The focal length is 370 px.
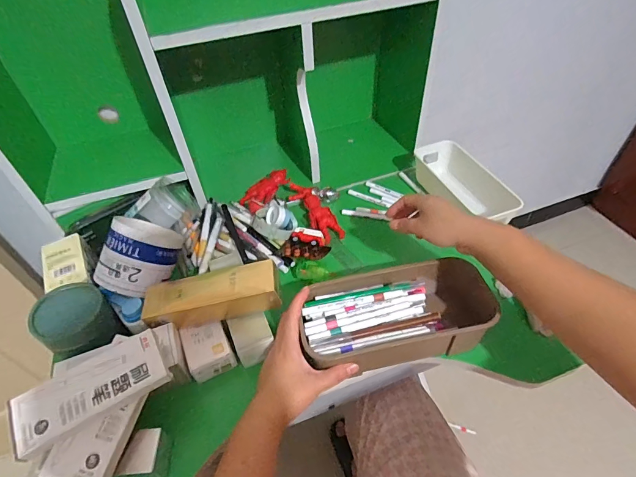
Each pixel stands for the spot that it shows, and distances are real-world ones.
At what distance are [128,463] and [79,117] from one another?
575 mm

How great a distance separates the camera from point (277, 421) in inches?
15.75

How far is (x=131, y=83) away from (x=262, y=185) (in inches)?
11.75

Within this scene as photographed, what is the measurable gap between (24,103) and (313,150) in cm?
48.1

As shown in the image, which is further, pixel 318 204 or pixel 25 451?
pixel 318 204

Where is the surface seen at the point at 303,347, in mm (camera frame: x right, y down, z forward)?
(-18, 128, 440)

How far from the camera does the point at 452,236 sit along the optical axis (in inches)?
17.24

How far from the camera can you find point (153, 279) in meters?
0.51

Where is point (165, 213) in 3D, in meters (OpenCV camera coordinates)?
(-0.256, -0.043, 0.629)

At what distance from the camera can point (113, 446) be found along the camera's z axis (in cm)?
38.3

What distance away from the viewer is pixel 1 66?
1.885 feet

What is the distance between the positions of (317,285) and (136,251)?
0.25 metres

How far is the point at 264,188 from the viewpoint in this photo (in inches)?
27.75

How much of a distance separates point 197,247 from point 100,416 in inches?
10.96

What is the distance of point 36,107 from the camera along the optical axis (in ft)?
2.04

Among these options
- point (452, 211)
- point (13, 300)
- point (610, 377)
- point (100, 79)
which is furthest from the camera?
point (13, 300)

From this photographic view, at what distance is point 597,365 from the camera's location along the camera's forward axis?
0.35 meters

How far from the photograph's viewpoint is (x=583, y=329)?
346mm

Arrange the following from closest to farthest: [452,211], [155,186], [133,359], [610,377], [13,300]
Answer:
1. [610,377]
2. [133,359]
3. [452,211]
4. [155,186]
5. [13,300]

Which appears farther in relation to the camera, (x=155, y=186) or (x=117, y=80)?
(x=117, y=80)

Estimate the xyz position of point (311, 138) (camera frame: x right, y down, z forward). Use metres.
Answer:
(-0.012, -0.183, 0.684)

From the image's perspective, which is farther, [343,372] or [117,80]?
[117,80]

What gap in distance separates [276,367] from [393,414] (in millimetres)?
275
